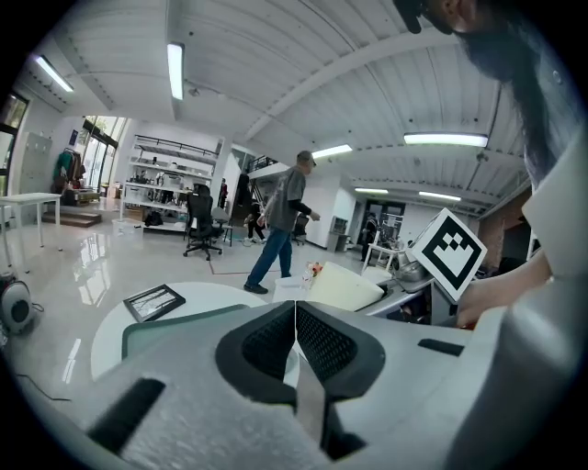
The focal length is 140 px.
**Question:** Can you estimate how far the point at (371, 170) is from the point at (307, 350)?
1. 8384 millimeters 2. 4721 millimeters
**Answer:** 2.

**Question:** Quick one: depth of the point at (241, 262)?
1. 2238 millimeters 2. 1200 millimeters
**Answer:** 1.

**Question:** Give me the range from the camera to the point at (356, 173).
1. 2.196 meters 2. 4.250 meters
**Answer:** 2.

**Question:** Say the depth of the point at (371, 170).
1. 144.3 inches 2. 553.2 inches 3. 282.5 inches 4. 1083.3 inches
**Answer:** 1.

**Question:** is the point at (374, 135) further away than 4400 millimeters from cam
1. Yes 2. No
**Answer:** 2.

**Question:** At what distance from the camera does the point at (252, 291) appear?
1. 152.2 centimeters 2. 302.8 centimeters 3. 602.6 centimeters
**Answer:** 1.

